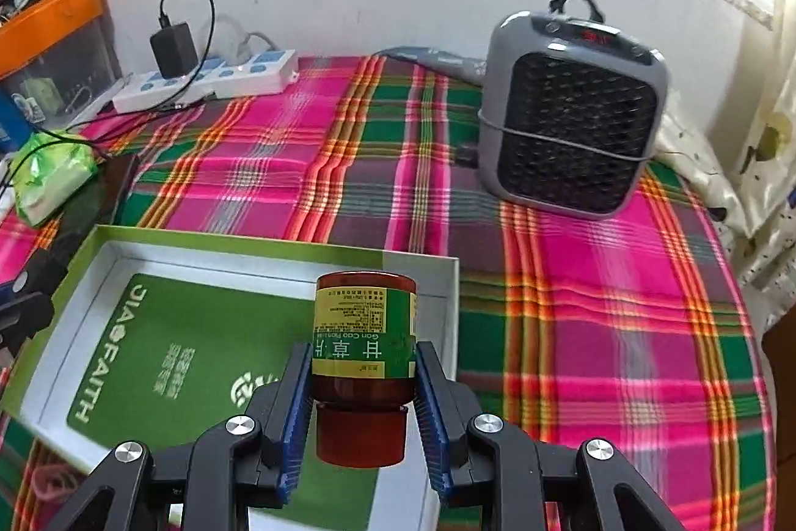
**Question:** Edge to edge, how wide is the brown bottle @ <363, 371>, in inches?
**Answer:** 1.1 inches or so.

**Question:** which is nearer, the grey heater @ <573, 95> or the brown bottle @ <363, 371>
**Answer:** The brown bottle is nearer the lens.

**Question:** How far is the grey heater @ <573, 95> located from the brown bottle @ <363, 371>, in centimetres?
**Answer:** About 18.1 centimetres, straight-line.

